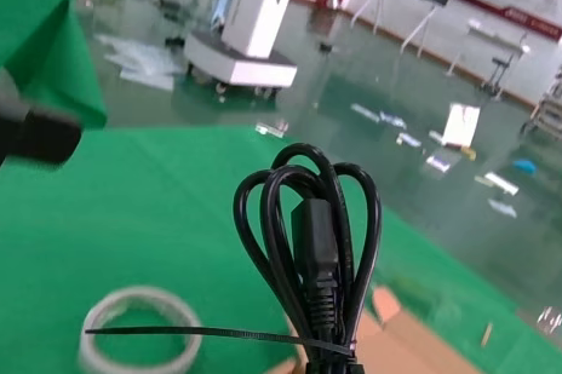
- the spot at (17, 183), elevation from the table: 0.0 centimeters.
